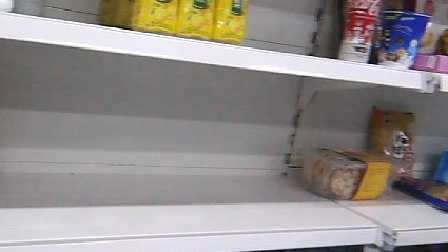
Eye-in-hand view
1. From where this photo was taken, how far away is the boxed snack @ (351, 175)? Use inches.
43.2 in.
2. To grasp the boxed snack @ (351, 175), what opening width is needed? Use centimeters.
10.9 cm.
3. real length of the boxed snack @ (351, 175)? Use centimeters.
18.4 cm.
